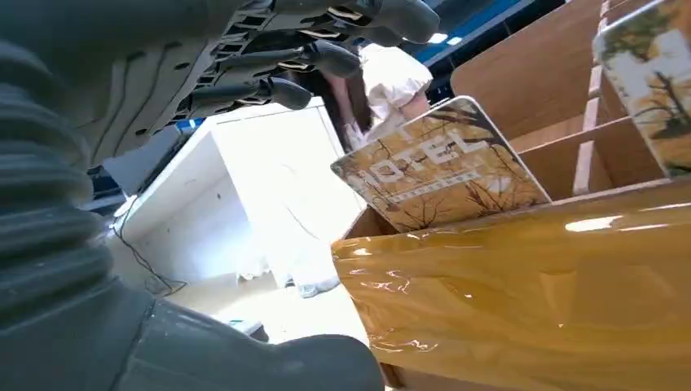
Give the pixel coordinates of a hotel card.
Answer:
(441, 167)

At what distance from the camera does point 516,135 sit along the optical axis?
0.711 ft
